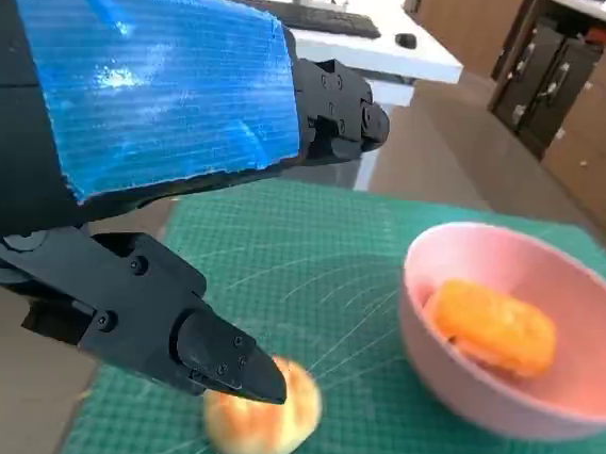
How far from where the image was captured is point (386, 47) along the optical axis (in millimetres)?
1141

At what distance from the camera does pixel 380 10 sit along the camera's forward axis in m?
1.610

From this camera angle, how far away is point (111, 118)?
2.31 inches

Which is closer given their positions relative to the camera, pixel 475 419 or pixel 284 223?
pixel 475 419

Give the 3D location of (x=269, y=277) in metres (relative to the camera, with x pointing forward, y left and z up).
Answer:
(0.423, 0.033, -0.051)

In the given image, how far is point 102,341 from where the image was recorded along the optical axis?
0.078 m

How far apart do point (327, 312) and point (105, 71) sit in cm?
36.1

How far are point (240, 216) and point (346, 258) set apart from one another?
13.4 cm

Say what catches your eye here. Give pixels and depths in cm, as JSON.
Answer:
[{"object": "roll", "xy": [267, 411], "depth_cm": 25.5}]

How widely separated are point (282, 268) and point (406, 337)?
0.546 ft

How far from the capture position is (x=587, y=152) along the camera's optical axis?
2.220m

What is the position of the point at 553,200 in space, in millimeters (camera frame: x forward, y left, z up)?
(2263, -1367, 142)

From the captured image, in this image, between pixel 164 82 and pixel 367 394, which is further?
pixel 367 394

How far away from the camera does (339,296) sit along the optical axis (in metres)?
0.420

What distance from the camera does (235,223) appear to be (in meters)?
0.483

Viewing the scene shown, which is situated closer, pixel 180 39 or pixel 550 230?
pixel 180 39

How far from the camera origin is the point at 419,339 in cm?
28.8

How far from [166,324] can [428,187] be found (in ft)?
7.104
